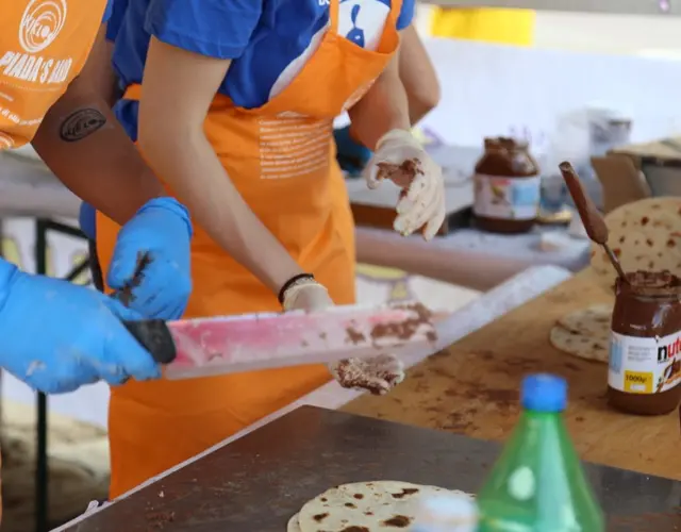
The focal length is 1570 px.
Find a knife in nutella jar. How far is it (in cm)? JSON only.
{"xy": [590, 215], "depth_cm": 202.9}
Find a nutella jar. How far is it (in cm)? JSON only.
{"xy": [507, 187], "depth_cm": 290.0}
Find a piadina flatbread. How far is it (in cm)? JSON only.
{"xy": [584, 333], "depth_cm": 230.9}
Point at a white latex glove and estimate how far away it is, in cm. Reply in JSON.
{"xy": [347, 368], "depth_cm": 202.6}
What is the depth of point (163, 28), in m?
2.040
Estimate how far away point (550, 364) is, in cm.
222.4
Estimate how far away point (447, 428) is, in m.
2.000
